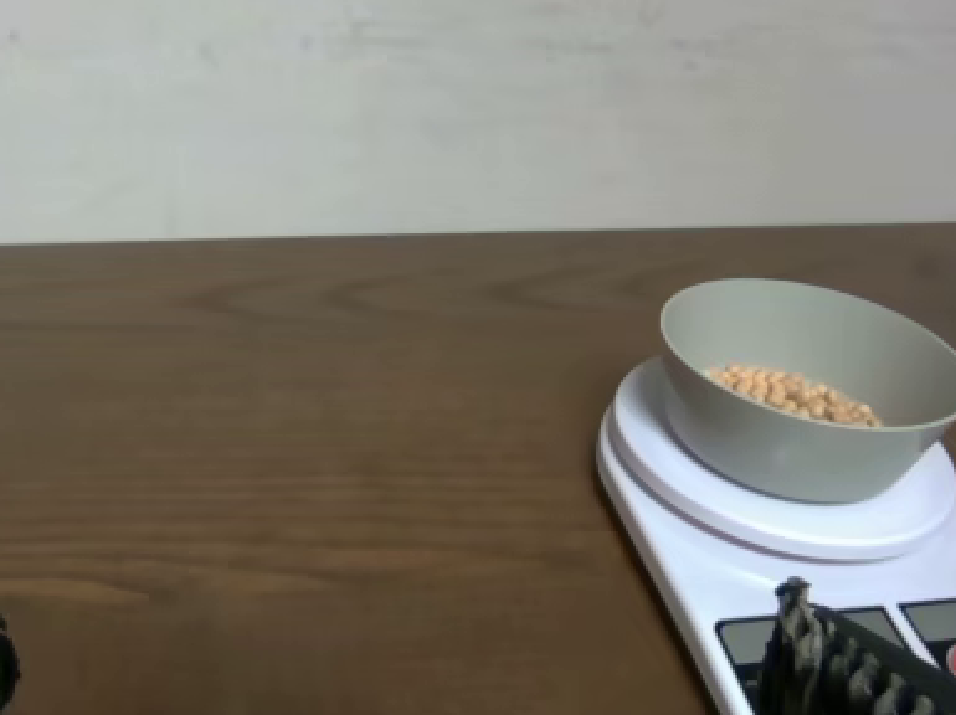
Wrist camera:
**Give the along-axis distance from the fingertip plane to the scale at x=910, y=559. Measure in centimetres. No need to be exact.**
About 17 cm

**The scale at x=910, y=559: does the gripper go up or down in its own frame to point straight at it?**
Down

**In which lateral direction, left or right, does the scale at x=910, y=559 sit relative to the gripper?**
Right

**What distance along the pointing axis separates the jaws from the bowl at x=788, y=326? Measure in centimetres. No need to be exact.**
About 28 cm

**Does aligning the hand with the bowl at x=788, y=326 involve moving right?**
Yes

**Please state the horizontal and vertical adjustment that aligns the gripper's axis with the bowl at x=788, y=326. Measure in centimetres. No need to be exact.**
Right by 19 cm and down by 8 cm

